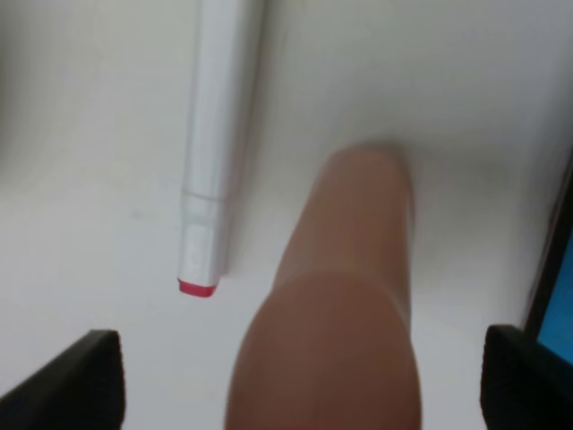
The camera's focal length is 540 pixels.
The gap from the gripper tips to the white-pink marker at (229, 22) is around 3 inches.
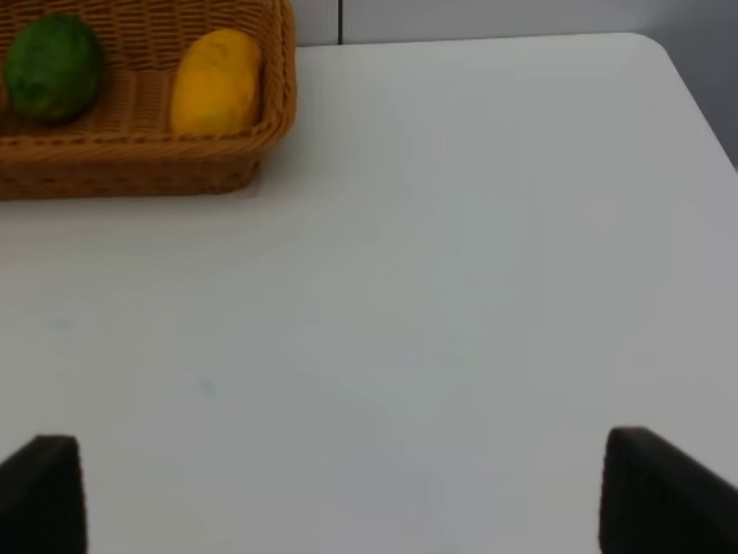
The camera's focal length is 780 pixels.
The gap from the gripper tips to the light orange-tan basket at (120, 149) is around 15 inches.
